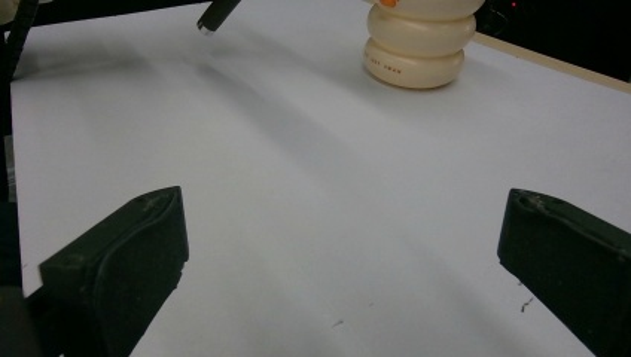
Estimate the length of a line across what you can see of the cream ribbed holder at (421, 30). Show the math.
True span ≈ 9.1 cm
Opposite edges: (366, 44), (465, 44)
Span in the image = 465 - 366 = 99 px
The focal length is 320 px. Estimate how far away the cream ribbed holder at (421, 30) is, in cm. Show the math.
Distance from the camera = focal length × true span / span in the image = 320 × 9.1 / 99 = 29.4 cm
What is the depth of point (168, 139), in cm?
25.7
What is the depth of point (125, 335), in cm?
6.2
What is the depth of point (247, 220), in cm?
19.7
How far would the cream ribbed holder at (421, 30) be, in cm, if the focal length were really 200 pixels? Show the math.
Distance from the camera = focal length × true span / span in the image = 200 × 9.1 / 99 = 18.4 cm
